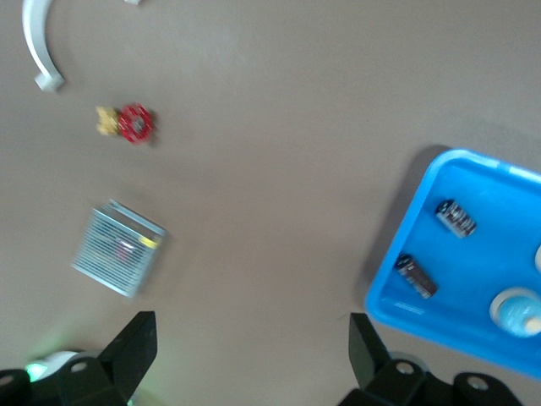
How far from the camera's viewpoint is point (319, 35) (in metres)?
0.412

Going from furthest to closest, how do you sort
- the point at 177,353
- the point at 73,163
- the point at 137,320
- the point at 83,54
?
1. the point at 177,353
2. the point at 73,163
3. the point at 83,54
4. the point at 137,320

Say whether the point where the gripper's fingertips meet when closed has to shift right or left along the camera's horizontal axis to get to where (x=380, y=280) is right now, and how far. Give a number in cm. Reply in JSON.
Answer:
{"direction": "right", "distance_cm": 15.9}

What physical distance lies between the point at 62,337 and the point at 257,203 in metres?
0.448

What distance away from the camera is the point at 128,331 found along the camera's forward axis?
134 millimetres

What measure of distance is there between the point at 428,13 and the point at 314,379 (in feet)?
1.836

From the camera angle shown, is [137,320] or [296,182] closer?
[137,320]

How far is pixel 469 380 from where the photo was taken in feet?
0.322

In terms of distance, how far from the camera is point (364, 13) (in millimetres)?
399

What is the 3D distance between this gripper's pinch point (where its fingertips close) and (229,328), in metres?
0.409

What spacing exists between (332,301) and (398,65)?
0.346 m

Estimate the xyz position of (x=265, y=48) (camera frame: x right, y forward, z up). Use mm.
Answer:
(-10, 423, 205)

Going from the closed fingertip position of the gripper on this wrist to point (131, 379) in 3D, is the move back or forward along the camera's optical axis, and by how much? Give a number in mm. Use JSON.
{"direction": "back", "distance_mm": 37}

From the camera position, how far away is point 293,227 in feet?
1.588

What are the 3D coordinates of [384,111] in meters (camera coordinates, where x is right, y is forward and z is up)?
(0.145, 0.427, 0.125)

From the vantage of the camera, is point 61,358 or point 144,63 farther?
point 61,358

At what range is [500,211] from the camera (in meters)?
0.439

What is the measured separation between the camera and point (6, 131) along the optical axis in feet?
1.627

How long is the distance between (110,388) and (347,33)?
43.6 centimetres

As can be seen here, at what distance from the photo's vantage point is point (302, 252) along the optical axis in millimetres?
493

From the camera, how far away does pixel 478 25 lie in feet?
1.276

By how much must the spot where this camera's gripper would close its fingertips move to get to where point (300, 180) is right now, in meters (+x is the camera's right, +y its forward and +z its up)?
(0.049, 0.300, 0.099)

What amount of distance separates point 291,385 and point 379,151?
16.28 inches

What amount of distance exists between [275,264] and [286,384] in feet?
0.736

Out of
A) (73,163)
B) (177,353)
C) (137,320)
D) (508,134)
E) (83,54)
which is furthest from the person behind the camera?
(177,353)

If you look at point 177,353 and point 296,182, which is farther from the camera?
point 177,353

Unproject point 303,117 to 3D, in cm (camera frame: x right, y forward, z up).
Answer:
(4.0, 44.1, 11.9)
